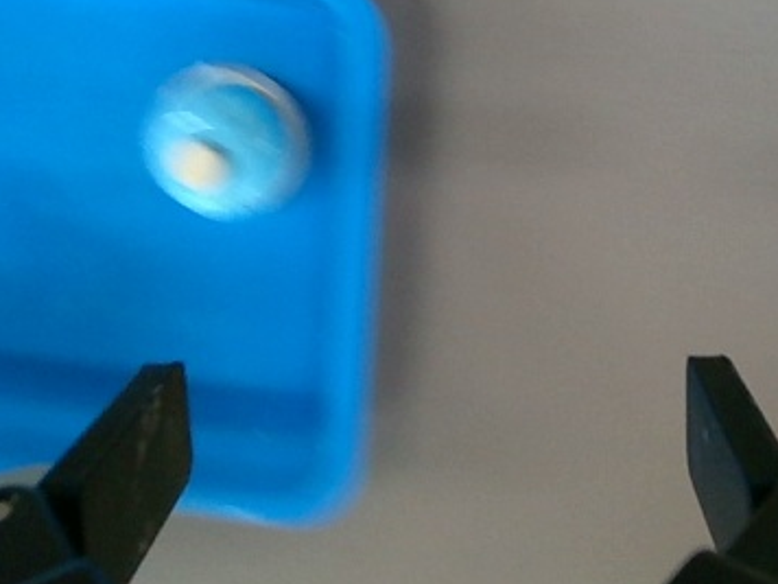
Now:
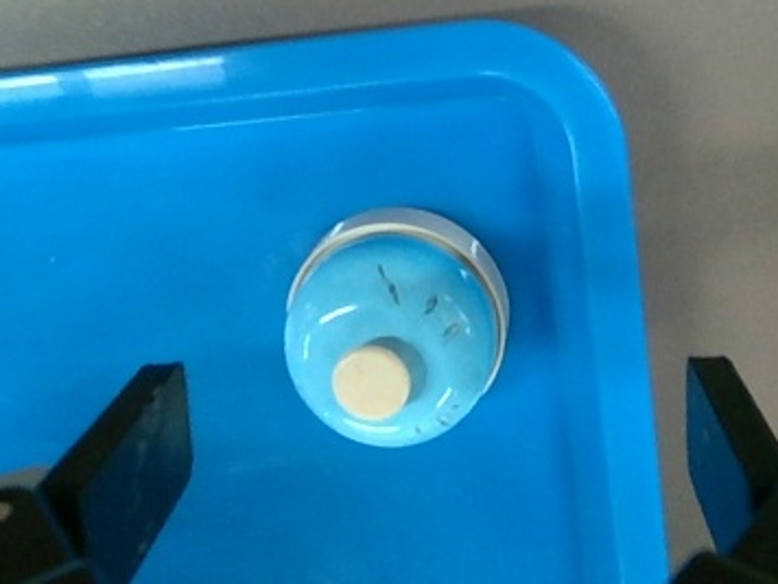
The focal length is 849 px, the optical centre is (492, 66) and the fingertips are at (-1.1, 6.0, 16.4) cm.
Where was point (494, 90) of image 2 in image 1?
[317, 6]
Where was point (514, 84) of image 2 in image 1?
[323, 3]
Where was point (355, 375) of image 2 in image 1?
[193, 162]
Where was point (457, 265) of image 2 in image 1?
[277, 114]
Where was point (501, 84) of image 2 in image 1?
[316, 2]
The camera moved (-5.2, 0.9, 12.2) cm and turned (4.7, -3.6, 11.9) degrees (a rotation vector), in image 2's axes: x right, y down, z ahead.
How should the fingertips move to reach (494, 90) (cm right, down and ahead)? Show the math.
In image 1: (317, 6)
Lens distortion: small
With the camera's turn undone = (317, 6) rotated by (-4.7, 3.6, -11.9) degrees = (370, 107)
Parallax in x = 370 - 494 = -124 px
Pixels from centre = 370 - 492 = -122 px
Depth = (focal length * move right - pixels from centre * move ahead) / parallax = (849 * (-5.2) - (-122) * 12.2) / (-124) = (-4414.8 - (-1488.4)) / (-124) = -2926.4 / (-124) = 23.6 cm
Right of the camera = (x - centre x) * depth / focal length = (494 - 492) * 23.6 / 849 = 0.1 cm
Down from the camera = (y - centre y) * depth / focal length = (90 - 66) * 23.6 / 849 = 0.7 cm
Offset = (right, down, depth) - fingertips = (0.1, 0.7, 23.6) - (-1.1, 6.0, 16.4) = (1.2, -5.3, 7.2) cm
If I closed now, would that point be between the fingertips? no
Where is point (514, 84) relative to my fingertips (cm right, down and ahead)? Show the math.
In image 1: (323, 3)
Lens distortion: small
With the camera's turn undone = (323, 3) rotated by (-4.7, 3.6, -11.9) degrees = (376, 103)
Parallax in x = 376 - 514 = -138 px
Pixels from centre = 376 - 492 = -116 px
Depth = (focal length * move right - pixels from centre * move ahead) / parallax = (849 * (-5.2) - (-116) * 12.2) / (-138) = (-4414.8 - (-1415.2)) / (-138) = -2999.6 / (-138) = 21.7 cm
Right of the camera = (x - centre x) * depth / focal length = (514 - 492) * 21.7 / 849 = 0.6 cm
Down from the camera = (y - centre y) * depth / focal length = (84 - 66) * 21.7 / 849 = 0.5 cm
Offset = (right, down, depth) - fingertips = (0.6, 0.5, 21.7) - (-1.1, 6.0, 16.4) = (1.7, -5.5, 5.3) cm
If I closed now, would that point be between the fingertips? no
